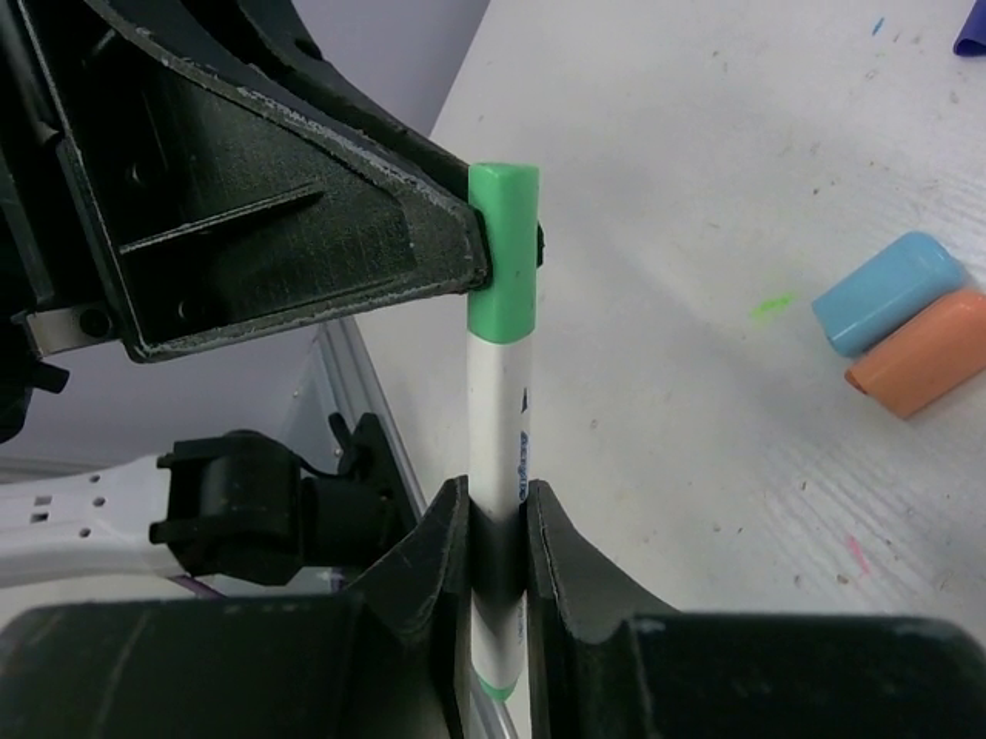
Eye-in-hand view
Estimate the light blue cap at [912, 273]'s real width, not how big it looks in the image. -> Approximately 0.9 inches.
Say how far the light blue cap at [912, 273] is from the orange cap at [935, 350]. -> Straight line: 1.0 inches.
